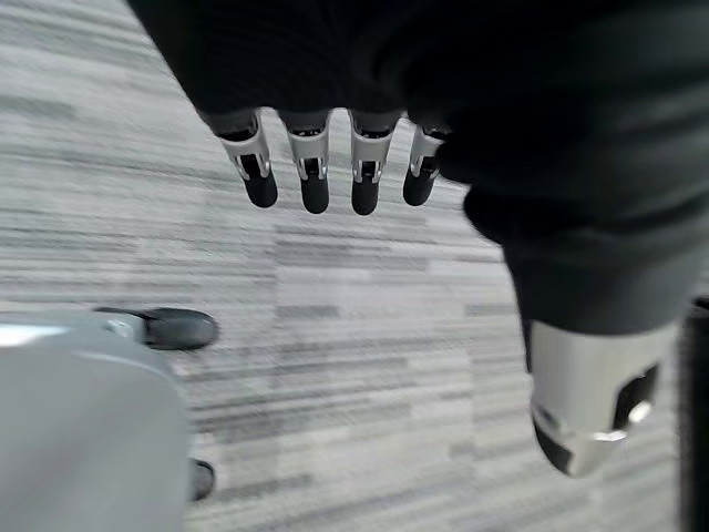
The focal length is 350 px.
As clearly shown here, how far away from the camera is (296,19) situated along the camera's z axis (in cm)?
6.0

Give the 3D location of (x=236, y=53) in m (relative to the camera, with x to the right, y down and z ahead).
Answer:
(-0.025, -0.046, 0.069)

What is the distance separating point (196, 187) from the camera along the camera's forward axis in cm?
57.9

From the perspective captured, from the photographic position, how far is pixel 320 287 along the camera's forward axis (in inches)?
25.85

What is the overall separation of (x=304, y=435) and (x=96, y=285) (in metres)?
0.420

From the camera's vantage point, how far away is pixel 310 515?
644mm

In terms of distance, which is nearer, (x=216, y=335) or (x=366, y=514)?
(x=216, y=335)

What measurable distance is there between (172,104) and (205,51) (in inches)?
24.60

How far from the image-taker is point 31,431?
0.151 meters

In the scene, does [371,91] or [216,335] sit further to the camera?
[216,335]

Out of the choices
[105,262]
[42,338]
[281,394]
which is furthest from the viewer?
[281,394]

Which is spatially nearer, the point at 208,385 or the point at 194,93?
the point at 194,93

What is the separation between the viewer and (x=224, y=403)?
1.928ft

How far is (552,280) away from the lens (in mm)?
63

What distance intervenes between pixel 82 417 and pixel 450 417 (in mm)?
730

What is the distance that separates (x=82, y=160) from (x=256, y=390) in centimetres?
45.0

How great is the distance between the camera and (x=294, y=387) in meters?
0.634

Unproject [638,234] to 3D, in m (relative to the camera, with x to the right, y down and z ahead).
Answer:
(0.040, -0.007, 0.050)

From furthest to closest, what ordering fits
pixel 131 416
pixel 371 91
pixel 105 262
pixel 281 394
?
pixel 281 394 > pixel 105 262 > pixel 131 416 > pixel 371 91

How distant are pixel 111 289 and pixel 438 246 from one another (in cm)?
60.6

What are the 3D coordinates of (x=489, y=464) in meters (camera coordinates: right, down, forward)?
(0.299, 0.421, 0.818)

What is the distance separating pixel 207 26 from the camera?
0.063 metres

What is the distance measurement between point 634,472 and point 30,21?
1717 millimetres
